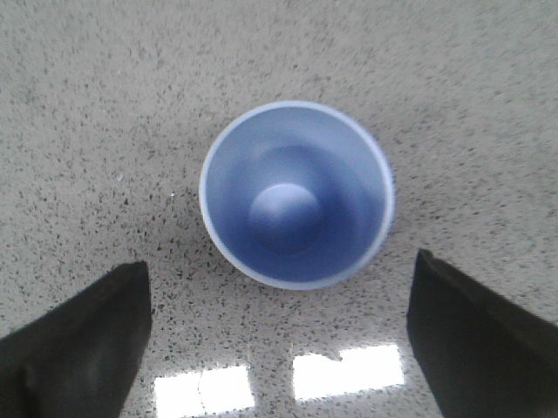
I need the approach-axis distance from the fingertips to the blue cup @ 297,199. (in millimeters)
I'd say 162 millimeters.

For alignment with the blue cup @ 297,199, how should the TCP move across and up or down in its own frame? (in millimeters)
Shift 14 millimeters to the right and 31 millimeters down.

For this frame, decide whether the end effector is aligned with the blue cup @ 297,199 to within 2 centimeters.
no

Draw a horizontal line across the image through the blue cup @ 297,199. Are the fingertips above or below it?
The fingertips appear below the blue cup @ 297,199 in the image.

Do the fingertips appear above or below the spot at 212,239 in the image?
In the image, the fingertips are below the spot at 212,239.

